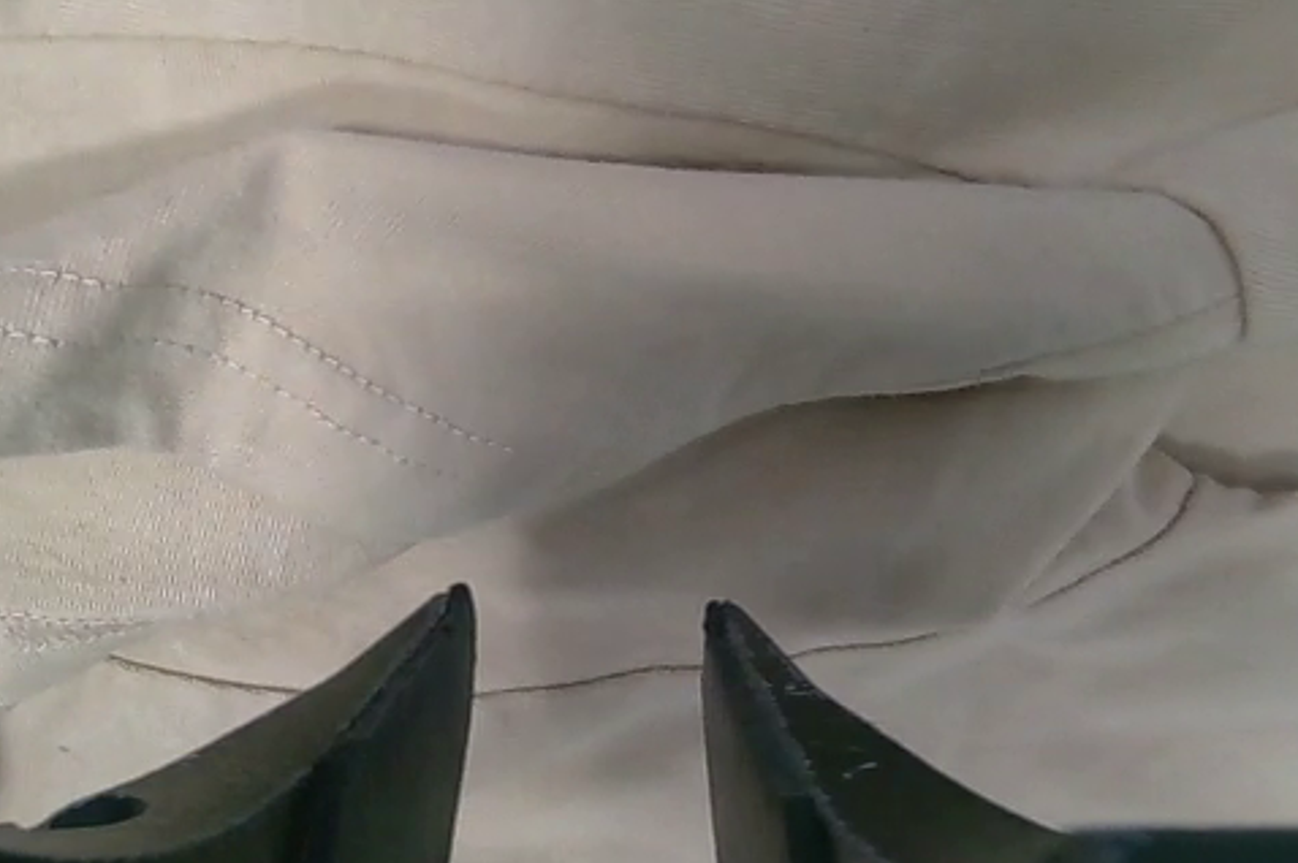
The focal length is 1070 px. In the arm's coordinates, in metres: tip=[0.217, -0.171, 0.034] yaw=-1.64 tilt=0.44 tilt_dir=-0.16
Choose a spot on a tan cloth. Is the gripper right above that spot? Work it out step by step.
Tan cloth: at (943, 251)
Going straight down, the gripper lands at: (587, 554)
Gap right in the image: about 0.043 m
Gap up in the image: about 0.052 m
Image right, in the arm's axes = (cos(yaw), sin(yaw)) = (cos(-1.64), sin(-1.64)) = (-0.069, -0.998)
Image up, in the arm's axes = (-sin(yaw), cos(yaw)) = (0.998, -0.069)
Move = gap right * image right + gap up * image up = 0.043 * (-0.069, -0.998) + 0.052 * (0.998, -0.069) = (0.049, -0.047) m
Goal = tip + move = (0.217, -0.171) + (0.049, -0.047) = (0.266, -0.218) m
Length of the move = sqrt(0.049^2 + (-0.047)^2) = 0.068 m
Lined up (within 0.02 m)? 0.068 >= 0.02, so no
